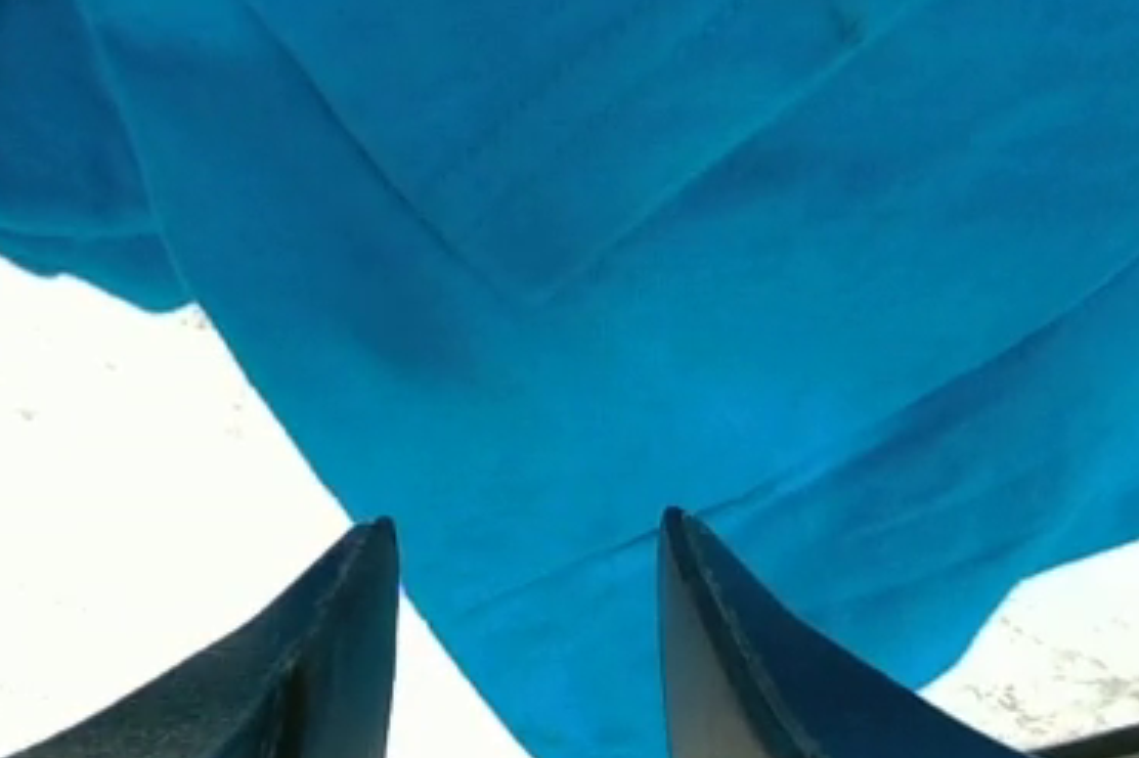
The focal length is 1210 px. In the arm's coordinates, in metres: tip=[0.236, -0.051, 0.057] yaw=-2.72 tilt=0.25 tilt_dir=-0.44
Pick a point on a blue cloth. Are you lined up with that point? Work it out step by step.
Blue cloth: pixel (882, 112)
Where the gripper would land: (562, 374)
Error right in the image ≈ 0.039 m
Error up in the image ≈ 0.042 m
Image right, in the arm's axes = (cos(yaw), sin(yaw)) = (cos(-2.72), sin(-2.72)) = (-0.912, -0.409)
Image up, in the arm's axes = (-sin(yaw), cos(yaw)) = (0.409, -0.912)
Move = error right × image right + error up × image up = 0.039 × (-0.912, -0.409) + 0.042 × (0.409, -0.912) = (-0.018, -0.054) m
New position = tip + move = (0.236, -0.051) + (-0.018, -0.054) = (0.218, -0.105) m
Length of the move = √((-0.018)² + (-0.054)²) = 0.057 m
Lined up (within 0.02 m)? 0.057 ≥ 0.02, so no
